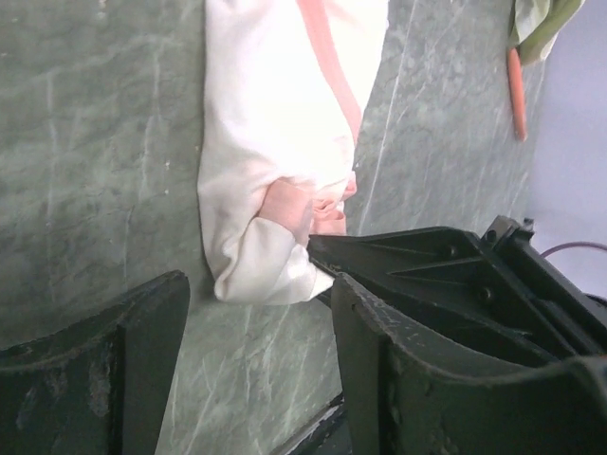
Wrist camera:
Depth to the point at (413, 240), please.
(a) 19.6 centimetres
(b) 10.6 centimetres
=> a
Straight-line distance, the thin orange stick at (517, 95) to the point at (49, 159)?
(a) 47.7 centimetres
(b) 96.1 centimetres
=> a
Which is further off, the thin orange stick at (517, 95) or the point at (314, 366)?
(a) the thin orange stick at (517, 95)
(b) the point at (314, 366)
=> a
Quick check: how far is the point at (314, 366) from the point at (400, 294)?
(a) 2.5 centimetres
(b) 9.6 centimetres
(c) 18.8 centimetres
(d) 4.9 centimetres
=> b
